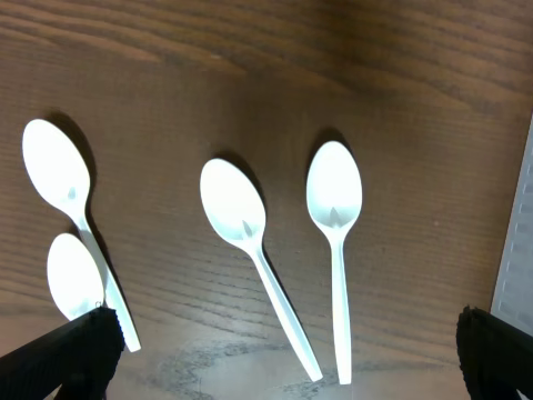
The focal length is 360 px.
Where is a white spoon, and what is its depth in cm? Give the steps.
Position in the image: (73, 272)
Endpoints: (49, 286), (95, 263)
Size in pixels = sqrt((95 - 49)^2 + (286 - 263)^2) = 51 px
Real size: about 3.6 cm
Distance = focal length * real size / size in pixels = 360 * 3.6 / 51 = 25.4 cm
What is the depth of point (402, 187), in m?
0.253
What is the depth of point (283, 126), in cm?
25.2
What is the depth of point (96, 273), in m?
0.239
